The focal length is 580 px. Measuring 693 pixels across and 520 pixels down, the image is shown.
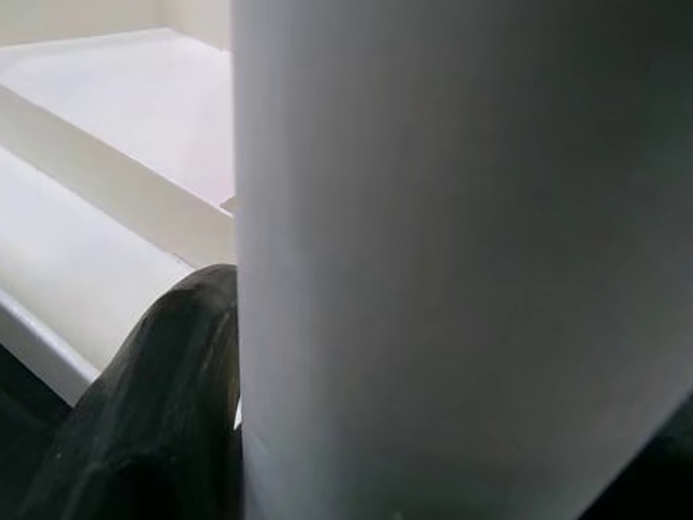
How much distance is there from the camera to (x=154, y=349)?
66 millimetres

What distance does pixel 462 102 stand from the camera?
0.162ft

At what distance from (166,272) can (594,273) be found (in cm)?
13.8

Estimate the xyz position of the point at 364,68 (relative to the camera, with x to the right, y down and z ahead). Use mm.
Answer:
(2, -18, 52)

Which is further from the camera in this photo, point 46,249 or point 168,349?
point 46,249

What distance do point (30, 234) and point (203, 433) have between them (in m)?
0.147

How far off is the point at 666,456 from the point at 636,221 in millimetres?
26

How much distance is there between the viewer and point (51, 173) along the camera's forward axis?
19.9 centimetres

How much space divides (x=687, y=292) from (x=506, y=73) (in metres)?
0.034

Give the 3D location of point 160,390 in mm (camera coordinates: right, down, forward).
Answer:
(-20, 14, 62)

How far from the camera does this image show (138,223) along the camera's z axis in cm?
18.1

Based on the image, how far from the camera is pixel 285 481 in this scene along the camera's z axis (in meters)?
0.063

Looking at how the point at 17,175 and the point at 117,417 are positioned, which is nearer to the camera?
the point at 117,417

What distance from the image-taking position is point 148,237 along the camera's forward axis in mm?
181

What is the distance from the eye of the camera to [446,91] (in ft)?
0.162

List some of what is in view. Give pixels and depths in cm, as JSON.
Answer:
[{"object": "leg", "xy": [473, 214], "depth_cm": 5.3}]

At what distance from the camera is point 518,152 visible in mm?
50
